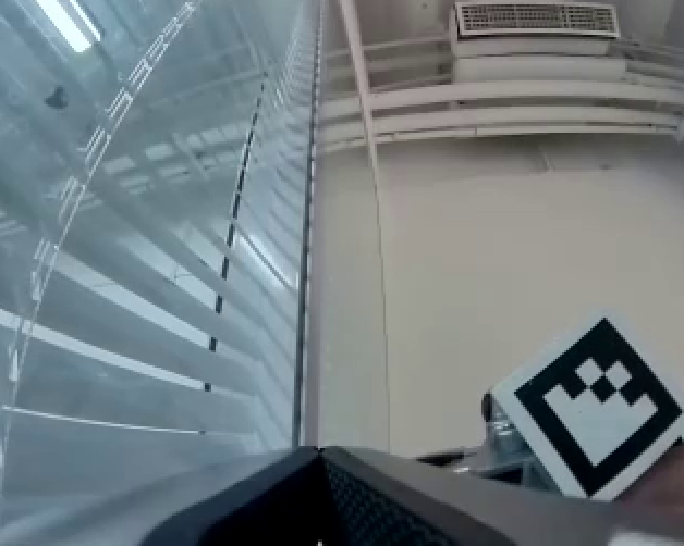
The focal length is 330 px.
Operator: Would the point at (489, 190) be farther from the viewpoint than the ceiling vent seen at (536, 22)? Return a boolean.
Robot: True
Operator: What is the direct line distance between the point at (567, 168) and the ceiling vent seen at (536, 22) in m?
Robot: 0.96
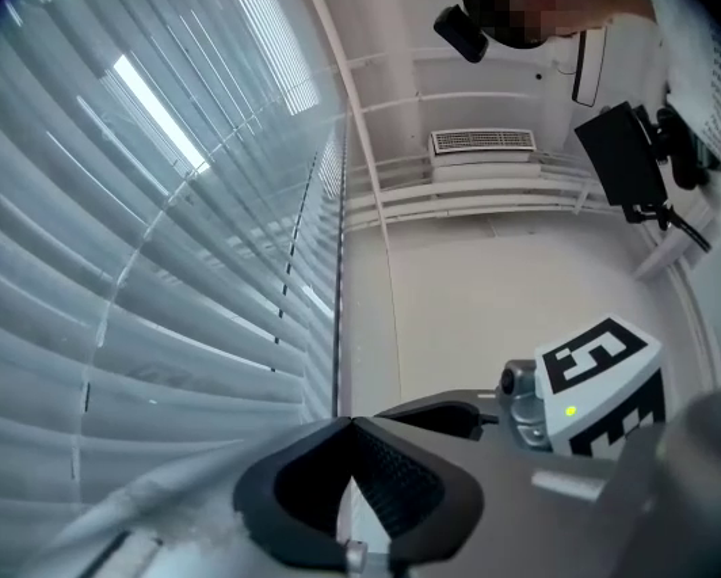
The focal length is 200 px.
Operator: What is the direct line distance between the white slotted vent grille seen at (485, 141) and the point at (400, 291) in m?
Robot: 1.56
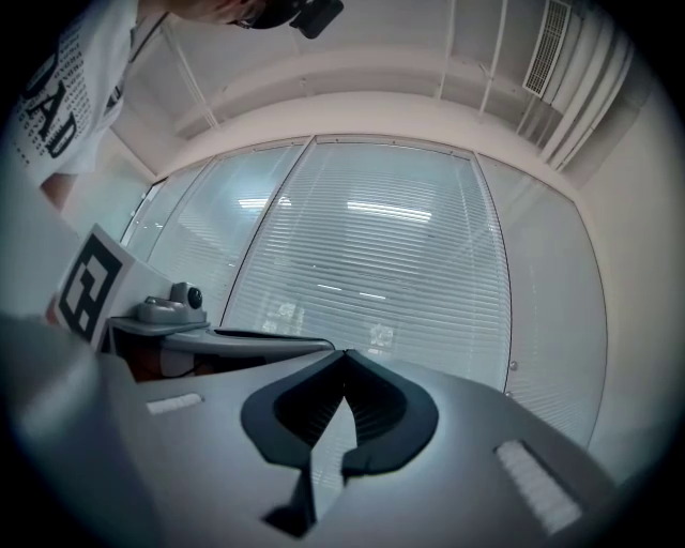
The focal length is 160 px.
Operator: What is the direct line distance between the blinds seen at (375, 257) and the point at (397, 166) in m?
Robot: 0.62
